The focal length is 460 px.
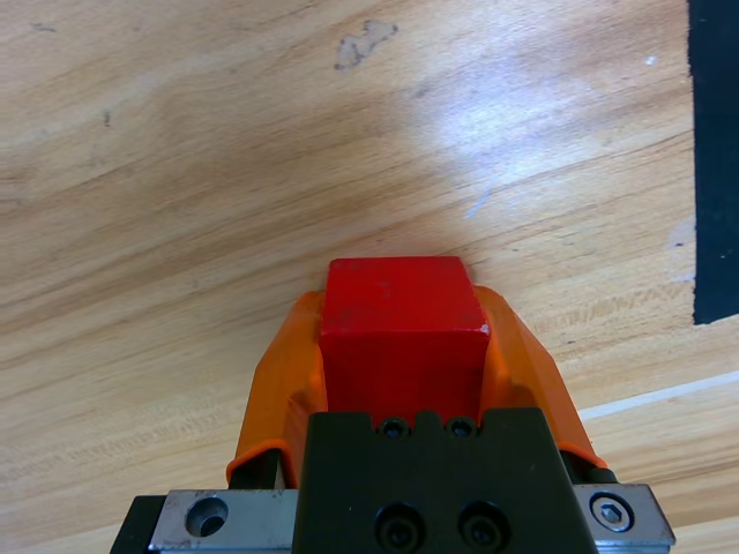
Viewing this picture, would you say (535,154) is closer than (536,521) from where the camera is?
No

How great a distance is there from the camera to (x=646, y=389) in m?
0.168

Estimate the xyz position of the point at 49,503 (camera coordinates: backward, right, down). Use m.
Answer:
(-0.202, -0.143, 0.100)

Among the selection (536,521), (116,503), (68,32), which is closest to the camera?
(536,521)

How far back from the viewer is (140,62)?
0.115m

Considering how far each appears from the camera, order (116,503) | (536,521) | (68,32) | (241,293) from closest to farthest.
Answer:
(536,521) < (68,32) < (241,293) < (116,503)

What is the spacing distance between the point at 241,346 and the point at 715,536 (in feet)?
0.774

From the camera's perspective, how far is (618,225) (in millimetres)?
136

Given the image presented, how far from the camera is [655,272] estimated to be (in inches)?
5.68

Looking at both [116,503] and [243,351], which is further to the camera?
[116,503]

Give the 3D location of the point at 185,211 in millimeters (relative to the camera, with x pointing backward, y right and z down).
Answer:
(-134, -54, -20)

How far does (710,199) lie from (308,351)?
0.124 meters

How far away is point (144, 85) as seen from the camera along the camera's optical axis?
11.7 centimetres

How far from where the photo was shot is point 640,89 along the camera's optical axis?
0.117 meters

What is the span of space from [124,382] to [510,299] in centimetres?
14.2

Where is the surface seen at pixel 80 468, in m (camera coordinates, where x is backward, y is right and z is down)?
(-0.190, -0.122, 0.080)

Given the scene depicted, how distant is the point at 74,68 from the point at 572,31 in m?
0.126

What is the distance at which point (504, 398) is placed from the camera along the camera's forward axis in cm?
10.2

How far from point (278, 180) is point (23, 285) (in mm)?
94

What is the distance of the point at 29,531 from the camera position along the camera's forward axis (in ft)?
0.693

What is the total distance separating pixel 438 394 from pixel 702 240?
0.097 metres

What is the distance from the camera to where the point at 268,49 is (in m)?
0.113

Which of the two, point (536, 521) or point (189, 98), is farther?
point (189, 98)
